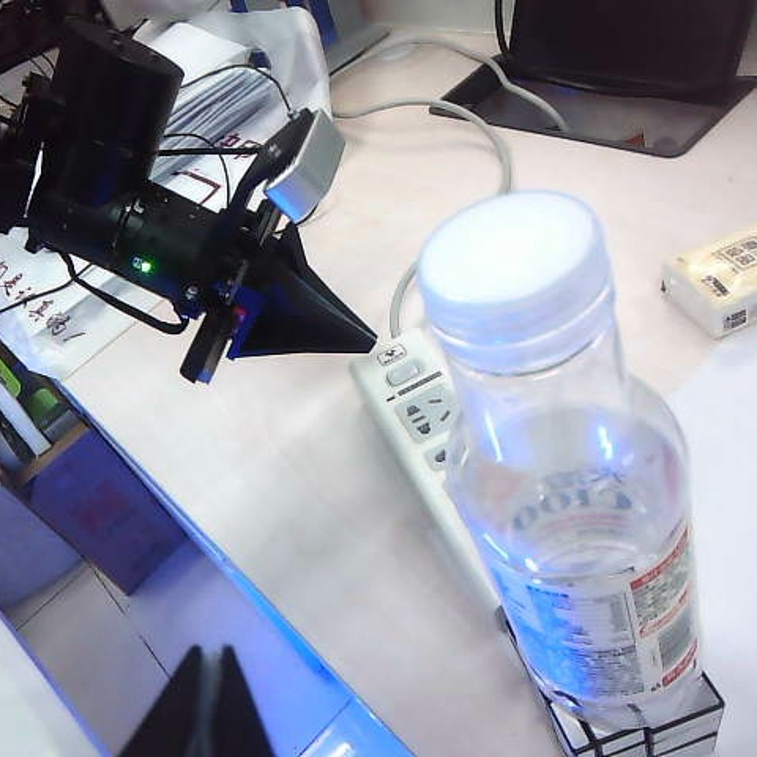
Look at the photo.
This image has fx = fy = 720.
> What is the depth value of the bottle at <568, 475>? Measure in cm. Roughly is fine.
I'd estimate 18 cm.
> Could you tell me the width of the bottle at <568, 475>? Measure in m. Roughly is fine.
0.06 m
